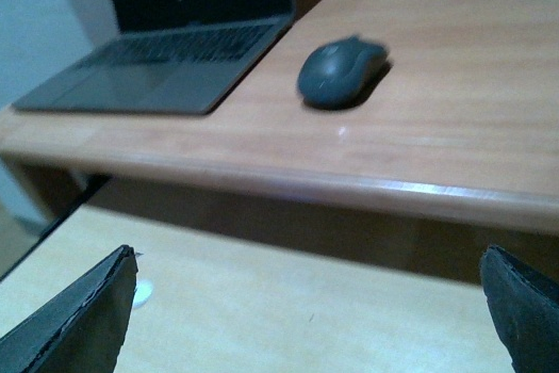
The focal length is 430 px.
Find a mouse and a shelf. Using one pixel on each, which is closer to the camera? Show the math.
Mouse: pixel (340, 70), depth ~ 30.4 cm
Shelf: pixel (281, 323), depth ~ 27.6 cm
Comparison: 27.6 < 30.4
Closer to the camera: shelf
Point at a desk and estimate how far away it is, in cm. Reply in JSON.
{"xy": [483, 119], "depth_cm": 26.5}
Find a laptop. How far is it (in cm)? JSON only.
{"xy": [176, 66], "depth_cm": 44.5}
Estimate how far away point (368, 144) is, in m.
0.278
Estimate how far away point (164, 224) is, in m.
0.387
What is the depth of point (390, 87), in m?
0.317
